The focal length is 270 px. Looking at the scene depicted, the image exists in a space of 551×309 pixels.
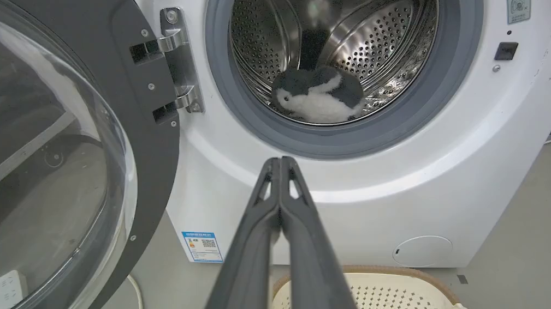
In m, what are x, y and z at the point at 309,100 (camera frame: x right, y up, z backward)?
(0.074, 0.121, -0.590)

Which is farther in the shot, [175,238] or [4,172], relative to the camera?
[175,238]

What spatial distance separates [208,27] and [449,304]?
53.1 centimetres

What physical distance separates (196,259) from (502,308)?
25.32 inches

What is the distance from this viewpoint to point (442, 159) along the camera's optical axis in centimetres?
40.8

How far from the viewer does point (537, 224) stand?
25.80 inches

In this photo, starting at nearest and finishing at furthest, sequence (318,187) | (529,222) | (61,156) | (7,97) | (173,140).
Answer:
(7,97) → (61,156) → (173,140) → (318,187) → (529,222)

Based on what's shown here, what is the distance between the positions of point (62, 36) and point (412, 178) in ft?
1.568

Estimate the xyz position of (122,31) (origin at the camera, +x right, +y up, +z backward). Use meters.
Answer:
(-0.152, 0.123, -0.258)

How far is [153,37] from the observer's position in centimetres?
28.6

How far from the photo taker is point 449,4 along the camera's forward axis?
11.91 inches

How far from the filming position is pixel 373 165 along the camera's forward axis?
434 millimetres

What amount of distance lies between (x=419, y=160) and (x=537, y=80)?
178mm

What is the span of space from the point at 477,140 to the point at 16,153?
53.5 centimetres

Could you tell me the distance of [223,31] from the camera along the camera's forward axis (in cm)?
32.7

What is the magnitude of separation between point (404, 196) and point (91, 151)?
440 mm

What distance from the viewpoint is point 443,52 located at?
34.3cm

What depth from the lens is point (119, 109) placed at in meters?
0.278

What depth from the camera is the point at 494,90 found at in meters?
0.342

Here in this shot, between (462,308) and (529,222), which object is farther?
(529,222)

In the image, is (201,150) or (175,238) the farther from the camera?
(175,238)

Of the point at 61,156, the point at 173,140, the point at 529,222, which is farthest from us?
the point at 529,222

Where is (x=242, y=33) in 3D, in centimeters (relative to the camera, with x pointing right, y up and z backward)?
(-5.6, 19.9, -42.9)
